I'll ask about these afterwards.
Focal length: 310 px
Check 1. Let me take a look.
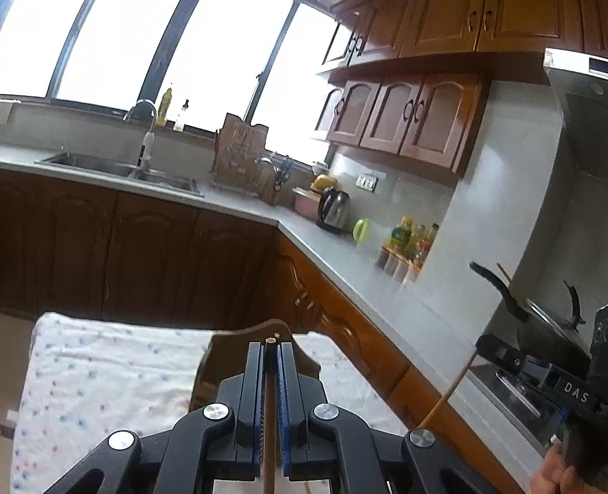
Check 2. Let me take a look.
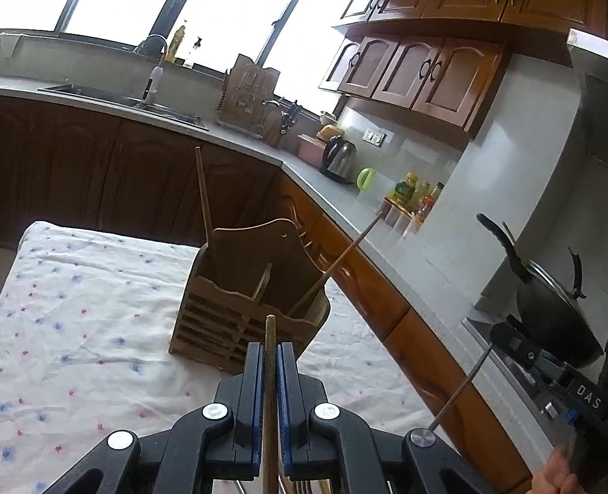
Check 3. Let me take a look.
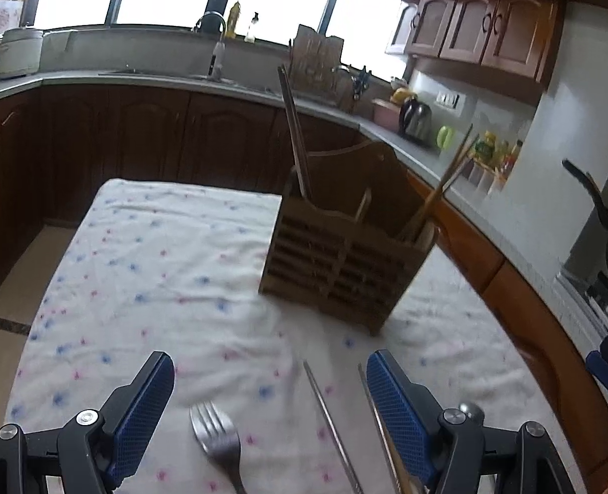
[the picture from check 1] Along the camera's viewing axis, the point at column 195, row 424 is 6.6 cm out.
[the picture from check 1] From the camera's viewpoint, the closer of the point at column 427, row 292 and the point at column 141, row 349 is the point at column 141, row 349.
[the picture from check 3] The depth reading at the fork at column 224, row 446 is 20.7 cm.
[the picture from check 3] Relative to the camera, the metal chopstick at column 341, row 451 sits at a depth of 23.4 cm.
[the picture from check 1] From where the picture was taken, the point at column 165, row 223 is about 126.6 cm away.
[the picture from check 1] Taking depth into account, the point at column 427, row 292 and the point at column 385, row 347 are 43.2 cm apart.
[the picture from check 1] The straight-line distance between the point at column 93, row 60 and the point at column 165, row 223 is 113.5 cm.
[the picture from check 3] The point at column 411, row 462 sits 7.1 cm from the camera.
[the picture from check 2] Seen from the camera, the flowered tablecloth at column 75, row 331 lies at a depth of 30.5 cm.
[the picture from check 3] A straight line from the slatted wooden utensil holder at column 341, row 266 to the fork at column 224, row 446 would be 22.1 cm long.
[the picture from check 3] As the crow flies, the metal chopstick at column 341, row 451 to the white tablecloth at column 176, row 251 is 31.3 cm.
